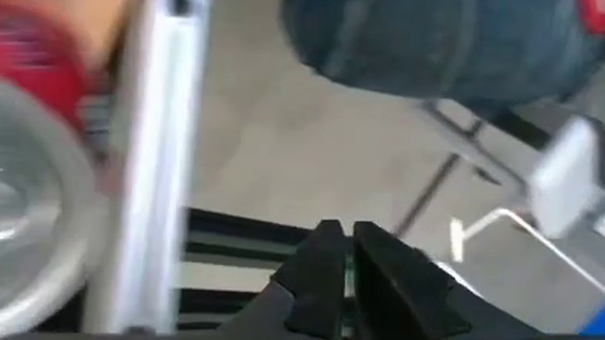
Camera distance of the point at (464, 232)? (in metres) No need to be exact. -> Around 1.93 metres.
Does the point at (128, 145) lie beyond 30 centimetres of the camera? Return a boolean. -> False
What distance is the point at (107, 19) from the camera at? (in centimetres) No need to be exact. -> Close to 17 centimetres.
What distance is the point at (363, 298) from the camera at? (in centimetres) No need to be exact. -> Close to 9 centimetres.
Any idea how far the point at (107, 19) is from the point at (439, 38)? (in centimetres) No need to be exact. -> It comes to 53 centimetres.
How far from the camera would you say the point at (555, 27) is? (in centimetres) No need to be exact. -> That's 65 centimetres.
